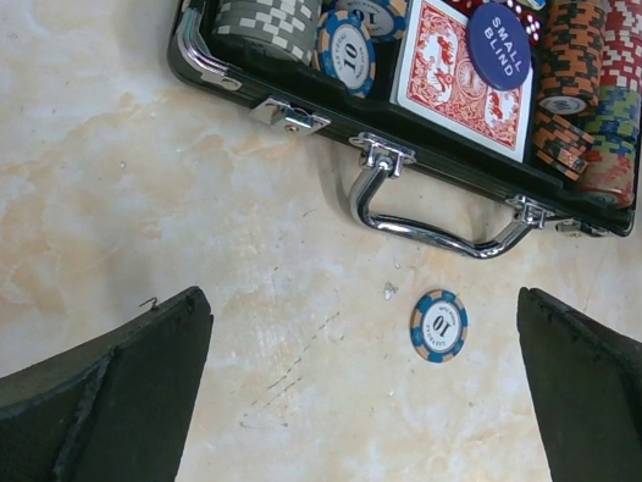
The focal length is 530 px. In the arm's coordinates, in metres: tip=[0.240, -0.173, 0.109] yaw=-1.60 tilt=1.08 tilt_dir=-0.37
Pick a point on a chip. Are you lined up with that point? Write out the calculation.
Chip: at (438, 315)
Going straight down, the gripper lands at: (243, 298)
Error right in the picture: about 0.112 m
Error up in the picture: about -0.009 m
Picture right, in the arm's axes = (cos(yaw), sin(yaw)) = (cos(-1.60), sin(-1.60)) = (-0.029, -1.000)
Picture up, in the arm's axes = (-sin(yaw), cos(yaw)) = (1.000, -0.029)
Move = error right * picture right + error up * picture up = 0.112 * (-0.029, -1.000) + (-0.009) * (1.000, -0.029) = (-0.012, -0.112) m
Target = tip + move = (0.240, -0.173) + (-0.012, -0.112) = (0.228, -0.285) m
Distance to move = sqrt((-0.012)^2 + (-0.112)^2) = 0.113 m
Lined up (within 0.02 m)? 0.113 >= 0.02, so no
